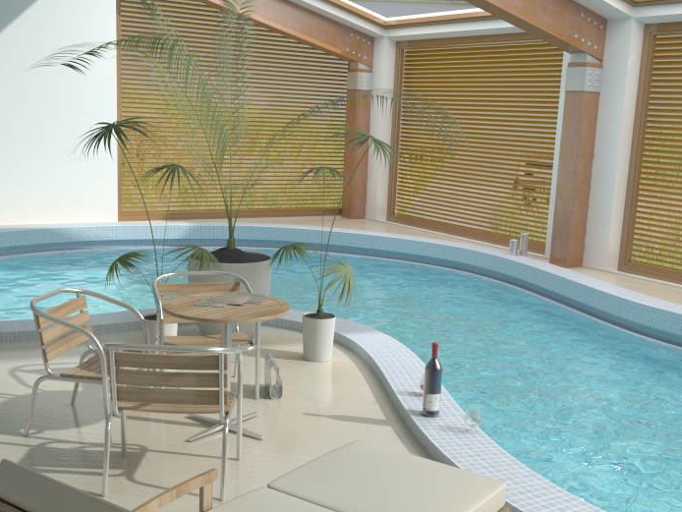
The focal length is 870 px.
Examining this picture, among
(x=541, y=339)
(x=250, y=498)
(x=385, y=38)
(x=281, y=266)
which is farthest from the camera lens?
(x=385, y=38)

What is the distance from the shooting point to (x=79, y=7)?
12.5 m

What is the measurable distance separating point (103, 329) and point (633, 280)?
6.40 meters

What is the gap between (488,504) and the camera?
3148mm

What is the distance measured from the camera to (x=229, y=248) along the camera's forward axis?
22.3 feet

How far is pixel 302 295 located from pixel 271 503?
272 inches

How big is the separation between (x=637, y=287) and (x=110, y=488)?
738cm

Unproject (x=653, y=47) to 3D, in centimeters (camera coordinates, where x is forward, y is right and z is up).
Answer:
(1047, 373, 249)

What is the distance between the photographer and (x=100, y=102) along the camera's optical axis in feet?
42.1

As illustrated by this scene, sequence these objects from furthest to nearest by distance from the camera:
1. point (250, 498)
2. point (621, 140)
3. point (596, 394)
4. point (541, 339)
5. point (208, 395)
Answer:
point (621, 140)
point (541, 339)
point (596, 394)
point (208, 395)
point (250, 498)

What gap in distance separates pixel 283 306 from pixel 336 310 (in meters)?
4.41

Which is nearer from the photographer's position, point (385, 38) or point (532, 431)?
point (532, 431)

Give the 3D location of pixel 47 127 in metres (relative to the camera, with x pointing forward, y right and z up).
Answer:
(12.50, -4.14, 1.81)

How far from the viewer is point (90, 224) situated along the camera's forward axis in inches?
489

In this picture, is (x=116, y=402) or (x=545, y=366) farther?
(x=545, y=366)

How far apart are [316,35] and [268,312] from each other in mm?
10281

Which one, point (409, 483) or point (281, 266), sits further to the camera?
point (281, 266)

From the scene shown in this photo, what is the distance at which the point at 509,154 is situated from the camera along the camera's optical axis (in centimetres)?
1288

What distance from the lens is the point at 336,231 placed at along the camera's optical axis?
42.4 feet

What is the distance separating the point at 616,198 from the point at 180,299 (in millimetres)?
7327

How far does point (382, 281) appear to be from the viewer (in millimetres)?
10952

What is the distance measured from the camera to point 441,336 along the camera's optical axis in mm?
8292

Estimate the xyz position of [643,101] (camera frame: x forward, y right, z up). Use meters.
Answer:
(10.58, 3.66, 1.86)
